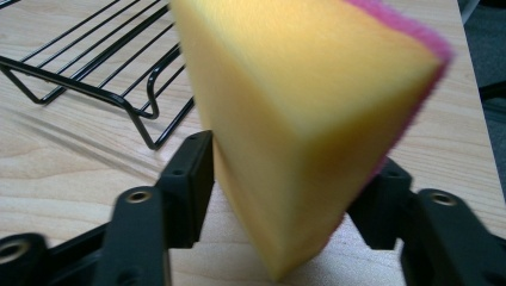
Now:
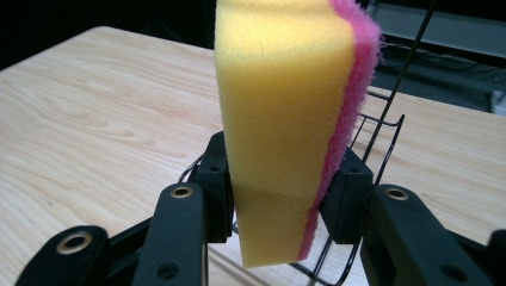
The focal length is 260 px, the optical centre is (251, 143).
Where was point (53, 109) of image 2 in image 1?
out of view
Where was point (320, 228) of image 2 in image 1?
[188, 90]
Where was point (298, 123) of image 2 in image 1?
moved
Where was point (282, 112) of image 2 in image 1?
moved
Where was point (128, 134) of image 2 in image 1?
out of view
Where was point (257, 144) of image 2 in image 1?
moved
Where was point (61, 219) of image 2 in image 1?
out of view
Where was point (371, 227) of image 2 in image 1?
on the gripper
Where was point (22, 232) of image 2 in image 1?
out of view
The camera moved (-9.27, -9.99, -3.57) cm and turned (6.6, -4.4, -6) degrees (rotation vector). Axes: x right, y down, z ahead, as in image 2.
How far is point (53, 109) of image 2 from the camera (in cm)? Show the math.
Match in image 1: out of view, so can't triangulate
Estimated depth ≈ 38.3 cm
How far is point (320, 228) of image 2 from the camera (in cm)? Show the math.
Match in image 1: (188, 90)
Lens distortion: small
With the camera's turn undone = (188, 90) rotated by (-6.6, 4.4, 6) degrees = (214, 116)
Parallax in y = 116 − 228 = -112 px
Pixels from centre = 116 − 143 = -27 px
Depth = (focal length × move down − pixels from centre × move ahead) / parallax = (260 × (-9.99) − (-27) × (-3.57)) / (-112) = (-2597.4 − 96.39) / (-112) = -2693.79 / (-112) = 24.1 cm
